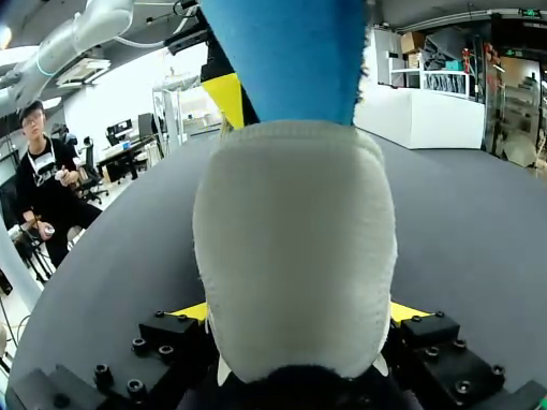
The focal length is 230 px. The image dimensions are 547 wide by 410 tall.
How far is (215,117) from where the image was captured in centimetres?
427.3

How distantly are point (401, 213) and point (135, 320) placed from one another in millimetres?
283

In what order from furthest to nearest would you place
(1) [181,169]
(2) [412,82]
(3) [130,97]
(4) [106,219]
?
(3) [130,97] → (2) [412,82] → (1) [181,169] → (4) [106,219]

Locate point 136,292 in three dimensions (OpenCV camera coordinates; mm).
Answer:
(-130, 77, 170)

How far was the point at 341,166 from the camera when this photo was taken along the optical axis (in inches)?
2.12

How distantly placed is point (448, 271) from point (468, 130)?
0.542m

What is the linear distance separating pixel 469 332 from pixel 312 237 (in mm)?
140

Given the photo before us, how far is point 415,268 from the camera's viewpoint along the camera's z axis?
14.9 cm

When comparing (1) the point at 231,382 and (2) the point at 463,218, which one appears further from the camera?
(2) the point at 463,218

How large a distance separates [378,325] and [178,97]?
7.481ft

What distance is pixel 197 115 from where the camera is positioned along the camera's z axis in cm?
421.8

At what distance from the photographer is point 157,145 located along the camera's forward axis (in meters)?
2.050

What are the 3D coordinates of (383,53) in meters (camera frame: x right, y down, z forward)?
(2.271, -3.423, 3.699)

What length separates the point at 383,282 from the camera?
59 millimetres

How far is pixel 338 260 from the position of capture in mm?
55

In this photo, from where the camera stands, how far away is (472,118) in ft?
1.311

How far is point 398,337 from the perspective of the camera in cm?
6.6

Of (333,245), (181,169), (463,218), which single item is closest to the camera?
(333,245)

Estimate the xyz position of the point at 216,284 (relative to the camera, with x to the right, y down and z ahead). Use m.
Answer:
(-0.018, 0.023, 0.063)

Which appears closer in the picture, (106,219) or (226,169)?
(226,169)

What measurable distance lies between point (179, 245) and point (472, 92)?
3.684 metres

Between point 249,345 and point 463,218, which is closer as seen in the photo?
point 249,345

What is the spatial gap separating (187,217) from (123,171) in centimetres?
470.8
